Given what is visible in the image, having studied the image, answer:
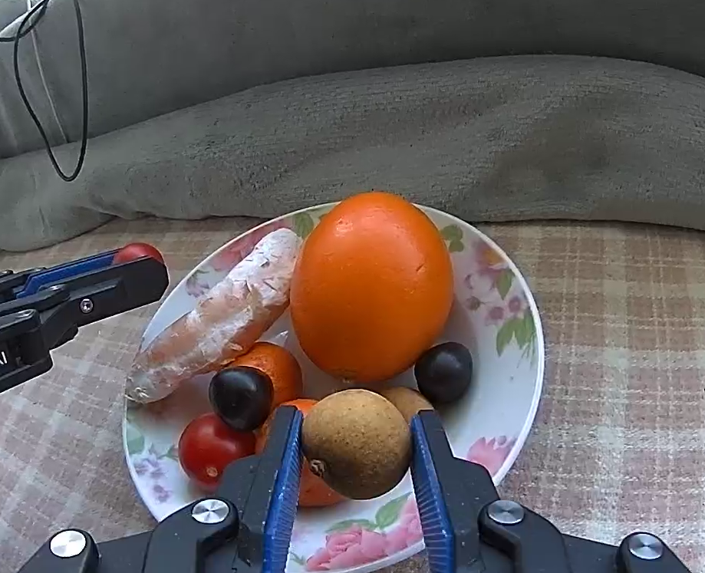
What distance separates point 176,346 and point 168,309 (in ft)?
0.176

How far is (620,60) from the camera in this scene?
199mm

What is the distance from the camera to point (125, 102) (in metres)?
0.319

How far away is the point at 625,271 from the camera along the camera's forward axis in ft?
0.684

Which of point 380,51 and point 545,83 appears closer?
point 545,83

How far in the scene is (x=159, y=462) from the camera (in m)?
0.173

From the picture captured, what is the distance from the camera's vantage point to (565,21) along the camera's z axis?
20.1 cm

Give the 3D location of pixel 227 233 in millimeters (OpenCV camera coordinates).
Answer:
(-84, -36, 311)

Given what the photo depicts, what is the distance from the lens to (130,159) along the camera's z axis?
0.302m

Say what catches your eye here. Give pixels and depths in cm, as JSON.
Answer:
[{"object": "brown round fruit", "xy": [356, 443], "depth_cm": 10.3}, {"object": "checked tablecloth", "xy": [693, 370], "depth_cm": 16.4}, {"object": "big orange", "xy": [371, 286], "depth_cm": 16.3}, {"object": "grey blanket", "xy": [463, 140], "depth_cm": 23.8}, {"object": "peeled citrus segment", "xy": [225, 309], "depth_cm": 18.1}, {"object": "cherry tomato", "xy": [214, 449], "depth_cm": 15.6}]

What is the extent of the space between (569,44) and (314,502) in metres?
0.249

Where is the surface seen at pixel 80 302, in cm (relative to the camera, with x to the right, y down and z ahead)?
(-9.5, 0.5, 14.5)

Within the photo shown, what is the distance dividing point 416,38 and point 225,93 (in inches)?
5.35

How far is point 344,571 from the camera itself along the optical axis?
0.122m

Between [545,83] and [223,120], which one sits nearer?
[545,83]

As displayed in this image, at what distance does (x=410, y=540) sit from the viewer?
0.127 metres

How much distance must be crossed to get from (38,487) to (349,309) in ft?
0.693

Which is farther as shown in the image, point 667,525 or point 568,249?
point 568,249
